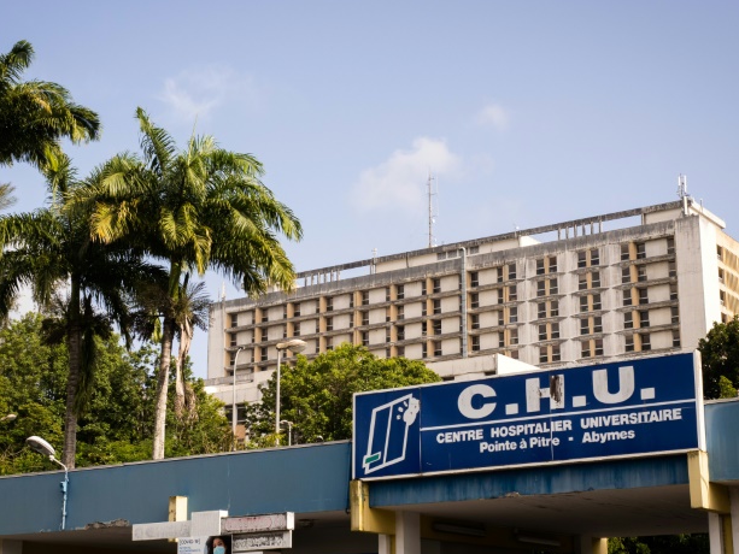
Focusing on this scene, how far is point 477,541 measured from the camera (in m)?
26.7

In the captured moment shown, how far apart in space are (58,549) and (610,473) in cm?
1619

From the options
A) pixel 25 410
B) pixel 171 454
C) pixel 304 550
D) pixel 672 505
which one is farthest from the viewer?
pixel 25 410

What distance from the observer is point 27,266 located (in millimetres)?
32683

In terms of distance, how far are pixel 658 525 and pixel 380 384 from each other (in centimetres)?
3964

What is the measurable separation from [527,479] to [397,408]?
2.75 meters

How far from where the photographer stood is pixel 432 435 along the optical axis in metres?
21.7

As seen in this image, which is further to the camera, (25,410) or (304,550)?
(25,410)

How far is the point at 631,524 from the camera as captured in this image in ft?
90.4

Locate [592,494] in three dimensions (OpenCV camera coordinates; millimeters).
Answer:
(3840, 3749, 21202)

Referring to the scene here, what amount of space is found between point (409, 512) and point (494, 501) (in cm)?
193

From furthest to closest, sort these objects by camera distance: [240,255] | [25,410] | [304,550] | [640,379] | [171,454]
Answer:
[25,410]
[171,454]
[240,255]
[304,550]
[640,379]

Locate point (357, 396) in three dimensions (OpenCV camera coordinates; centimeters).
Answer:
(-23, 224, 2292)

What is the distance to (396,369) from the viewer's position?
68.6 metres

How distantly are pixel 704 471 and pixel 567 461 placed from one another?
2.26 meters

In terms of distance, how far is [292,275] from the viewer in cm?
3412

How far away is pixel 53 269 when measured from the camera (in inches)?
1278

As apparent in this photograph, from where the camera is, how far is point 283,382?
229ft

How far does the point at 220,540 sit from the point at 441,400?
15.2 ft

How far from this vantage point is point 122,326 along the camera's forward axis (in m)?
34.6

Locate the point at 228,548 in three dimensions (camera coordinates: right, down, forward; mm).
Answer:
(-2285, 4406, 19811)

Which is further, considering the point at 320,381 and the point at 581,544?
the point at 320,381
